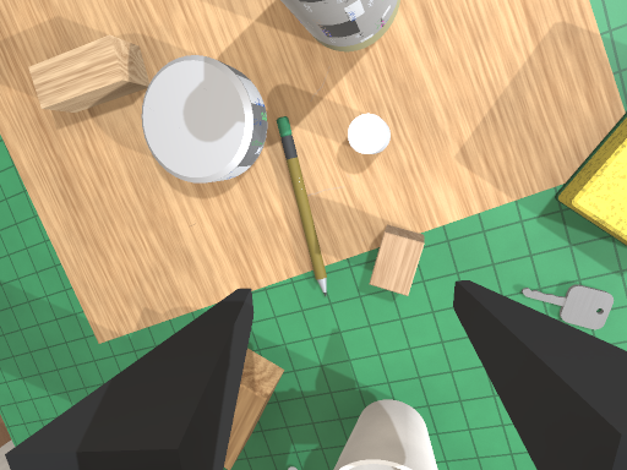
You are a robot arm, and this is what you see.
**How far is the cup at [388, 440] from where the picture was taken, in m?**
0.260 m.

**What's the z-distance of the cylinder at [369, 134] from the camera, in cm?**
Close to 25.1 cm.

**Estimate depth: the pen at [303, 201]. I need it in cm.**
Maybe 29.4 cm.

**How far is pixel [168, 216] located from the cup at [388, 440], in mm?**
Approximately 235 mm.

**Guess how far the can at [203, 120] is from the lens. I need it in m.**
About 0.272 m from the camera.

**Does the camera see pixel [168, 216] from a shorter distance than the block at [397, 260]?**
nope

